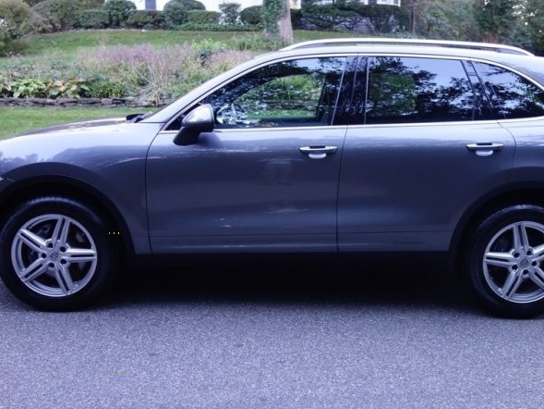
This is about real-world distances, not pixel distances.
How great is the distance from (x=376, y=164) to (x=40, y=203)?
2.31m

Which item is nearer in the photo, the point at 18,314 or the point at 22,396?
the point at 22,396

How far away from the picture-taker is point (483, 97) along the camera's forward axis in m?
4.80

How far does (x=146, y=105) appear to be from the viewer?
1358 cm

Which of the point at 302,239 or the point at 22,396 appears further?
the point at 302,239

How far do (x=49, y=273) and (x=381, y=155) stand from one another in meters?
2.45

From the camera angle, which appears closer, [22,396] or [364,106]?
[22,396]

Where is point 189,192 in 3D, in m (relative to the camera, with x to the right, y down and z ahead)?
(-0.56, -0.08, 4.75)

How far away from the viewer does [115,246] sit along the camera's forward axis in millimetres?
4902

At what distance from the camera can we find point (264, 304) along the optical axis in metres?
5.14

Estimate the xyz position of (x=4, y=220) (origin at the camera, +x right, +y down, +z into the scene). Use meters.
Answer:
(-1.88, 0.11, 4.93)

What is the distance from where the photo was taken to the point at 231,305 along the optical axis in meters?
5.12

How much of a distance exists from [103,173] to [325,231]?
1556 millimetres

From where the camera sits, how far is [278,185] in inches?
185

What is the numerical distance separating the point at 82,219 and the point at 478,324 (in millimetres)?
2814

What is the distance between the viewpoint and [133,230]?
190 inches

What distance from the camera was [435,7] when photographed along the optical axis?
30.9m

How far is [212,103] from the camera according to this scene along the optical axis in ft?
16.0

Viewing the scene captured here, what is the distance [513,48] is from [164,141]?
2766 mm

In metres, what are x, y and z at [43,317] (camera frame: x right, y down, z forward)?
(-1.58, 0.78, 4.88)

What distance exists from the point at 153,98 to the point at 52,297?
919 centimetres
